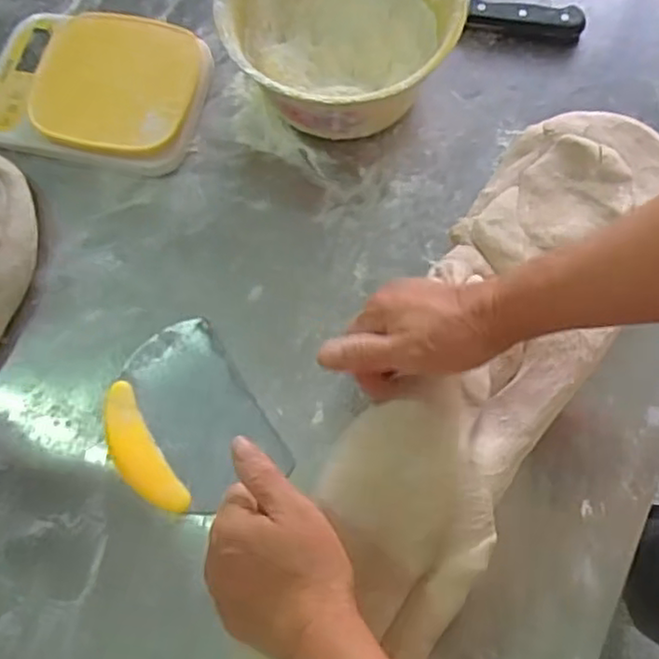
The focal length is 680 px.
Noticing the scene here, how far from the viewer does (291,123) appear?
62.4cm

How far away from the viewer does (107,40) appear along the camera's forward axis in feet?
2.120

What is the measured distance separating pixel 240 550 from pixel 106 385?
0.229 metres

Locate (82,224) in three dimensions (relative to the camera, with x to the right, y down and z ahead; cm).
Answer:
(-21.6, -9.2, 60.3)

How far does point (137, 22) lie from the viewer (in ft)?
2.120

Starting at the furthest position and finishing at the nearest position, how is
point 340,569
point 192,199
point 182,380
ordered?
point 192,199 > point 182,380 > point 340,569

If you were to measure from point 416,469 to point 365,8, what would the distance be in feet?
1.390

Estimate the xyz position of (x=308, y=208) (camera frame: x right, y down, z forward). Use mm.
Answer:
(-18, -107, 604)

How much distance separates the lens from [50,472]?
0.540 m

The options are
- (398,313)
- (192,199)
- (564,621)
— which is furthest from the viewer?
(192,199)

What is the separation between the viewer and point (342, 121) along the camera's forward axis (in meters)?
0.582

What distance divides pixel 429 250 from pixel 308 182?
127 mm

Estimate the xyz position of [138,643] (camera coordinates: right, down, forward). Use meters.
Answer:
(-0.140, 0.230, 0.505)

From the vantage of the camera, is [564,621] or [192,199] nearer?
[564,621]

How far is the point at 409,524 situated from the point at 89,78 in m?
0.489

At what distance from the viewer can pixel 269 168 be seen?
2.039ft

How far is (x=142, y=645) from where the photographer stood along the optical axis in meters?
0.505

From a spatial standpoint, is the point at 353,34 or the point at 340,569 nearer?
the point at 340,569

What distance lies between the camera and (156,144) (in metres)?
0.597

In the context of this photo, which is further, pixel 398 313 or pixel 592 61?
pixel 592 61

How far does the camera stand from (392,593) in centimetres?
46.0

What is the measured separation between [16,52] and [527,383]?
1.857 ft

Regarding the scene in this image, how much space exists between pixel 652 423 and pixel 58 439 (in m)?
0.467
